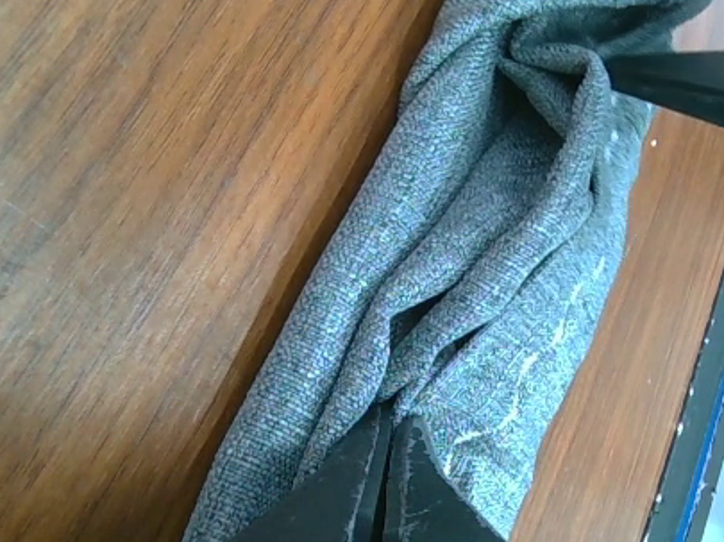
Need depth of the point at (356,247) from the camera. Use meters.
=> 0.13 meters
If I'm looking through this camera, how far away is the point at (454,228) in meters?
=> 0.14 meters
Distance from camera: which is greater, the point at (161,508) or the point at (537,380)?
=> the point at (537,380)
Could you tell me how far apart the point at (120,226) and the point at (294,271) really are in meters?
=> 0.04 meters
Depth of the point at (569,11) from the viewer in meters?
=> 0.15 meters
